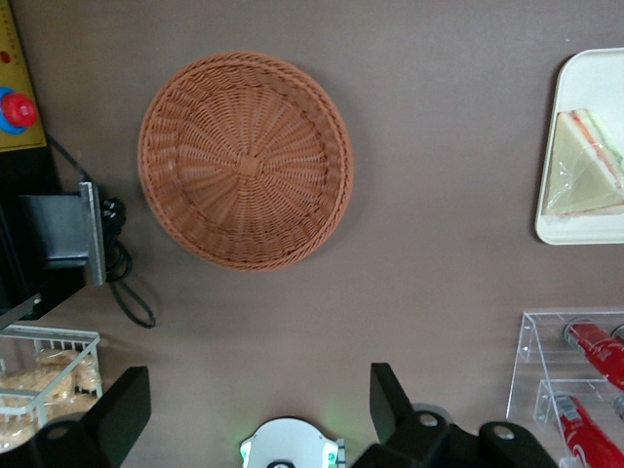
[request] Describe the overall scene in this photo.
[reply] A grey-brown surface is seen from above, with a round woven basket near the middle and a white tray holding a wrapped sandwich on the right. Red drink cans sit in a clear rack at the lower right, and a white wire basket of packaged food is at the lower left. Black gripper parts show along the bottom edge, and a yellow panel with a red button is at the upper left.
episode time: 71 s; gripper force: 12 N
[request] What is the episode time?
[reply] 71 s
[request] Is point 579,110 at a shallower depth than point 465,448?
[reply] No.
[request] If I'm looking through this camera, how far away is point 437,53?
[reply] 49.4 cm.
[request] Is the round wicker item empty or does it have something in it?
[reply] The round wicker item is empty.
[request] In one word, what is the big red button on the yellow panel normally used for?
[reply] Stopping
